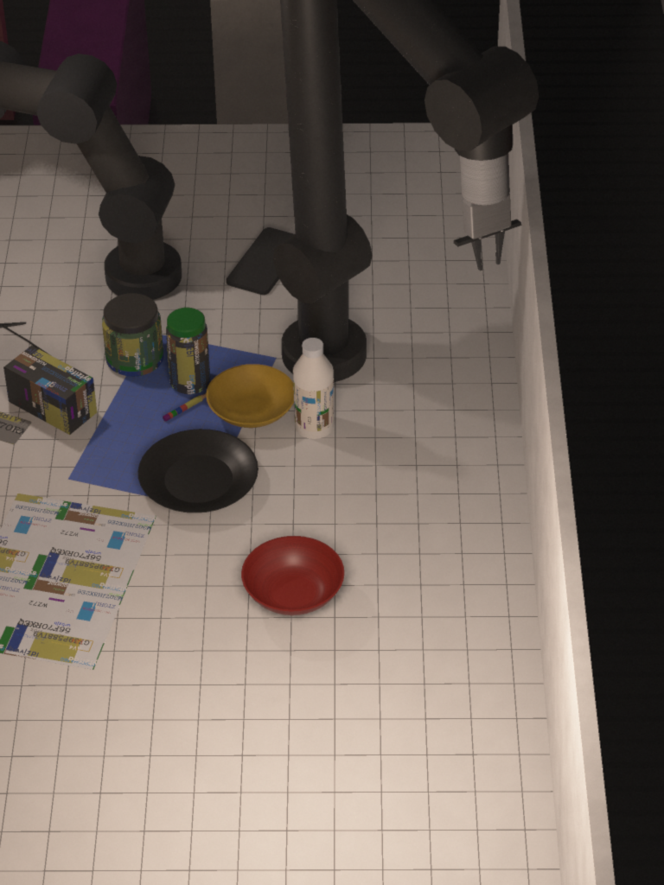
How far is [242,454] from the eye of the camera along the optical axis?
3.24m

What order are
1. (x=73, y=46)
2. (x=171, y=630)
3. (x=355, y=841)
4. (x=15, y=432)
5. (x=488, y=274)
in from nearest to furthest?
(x=355, y=841)
(x=171, y=630)
(x=15, y=432)
(x=488, y=274)
(x=73, y=46)

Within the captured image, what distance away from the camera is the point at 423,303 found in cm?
351.4

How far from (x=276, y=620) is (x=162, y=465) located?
345mm

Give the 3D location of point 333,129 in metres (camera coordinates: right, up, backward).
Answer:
(0.002, 0.440, -3.105)

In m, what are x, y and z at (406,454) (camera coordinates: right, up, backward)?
(0.110, -0.017, -3.265)

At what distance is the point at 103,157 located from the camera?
11.062ft

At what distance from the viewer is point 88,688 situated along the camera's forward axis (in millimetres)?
2944

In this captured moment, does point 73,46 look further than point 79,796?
Yes

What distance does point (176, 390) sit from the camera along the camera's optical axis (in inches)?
132.20

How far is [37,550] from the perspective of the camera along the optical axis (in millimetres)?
3128

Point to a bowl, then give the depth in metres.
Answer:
(292, 575), 3.084 metres

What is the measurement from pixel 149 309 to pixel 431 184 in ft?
2.09

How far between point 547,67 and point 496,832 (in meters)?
3.12

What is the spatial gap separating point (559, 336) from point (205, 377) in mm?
1595

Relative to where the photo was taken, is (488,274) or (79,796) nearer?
(79,796)

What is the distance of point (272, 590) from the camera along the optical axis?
10.050ft

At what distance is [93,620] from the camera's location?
3.03 meters
